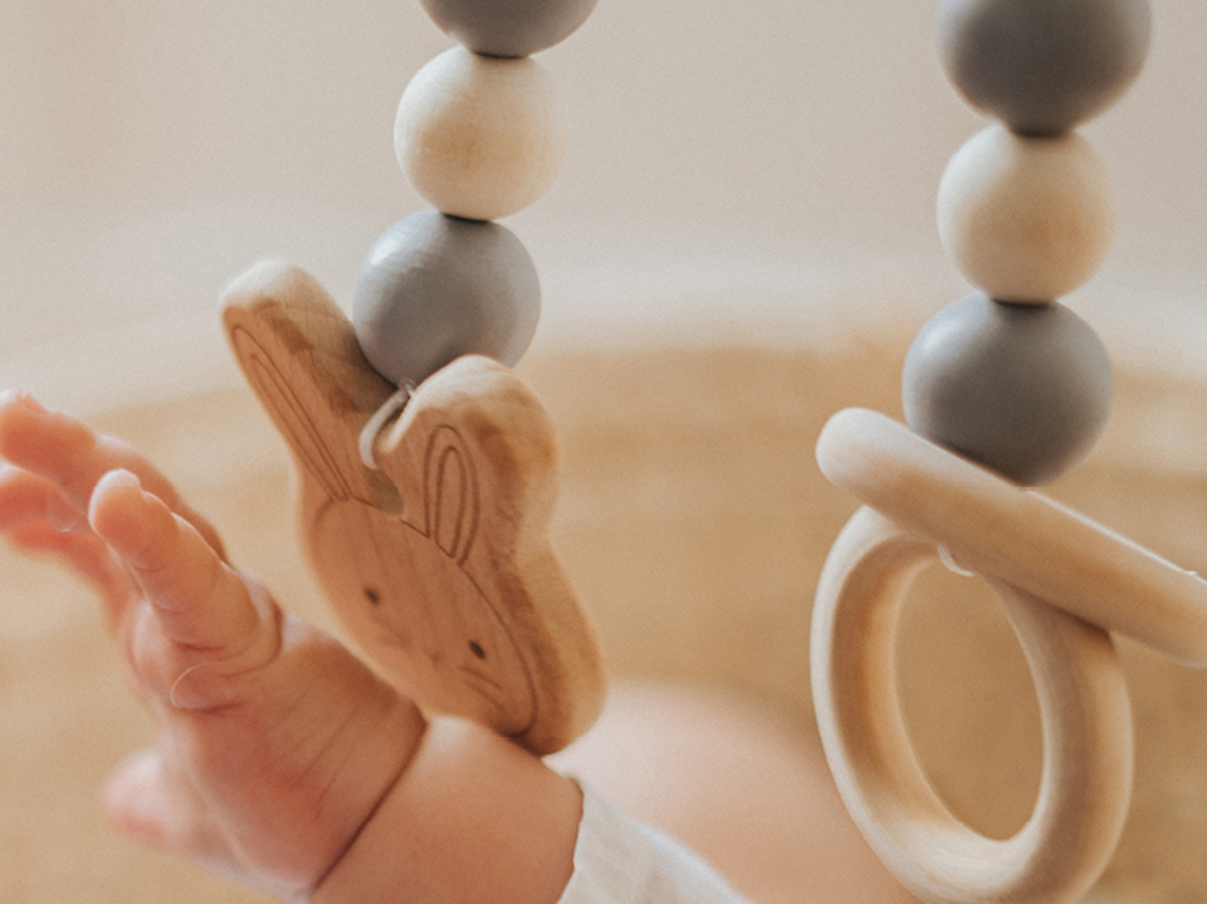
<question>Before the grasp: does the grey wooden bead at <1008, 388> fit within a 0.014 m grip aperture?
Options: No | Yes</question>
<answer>No</answer>
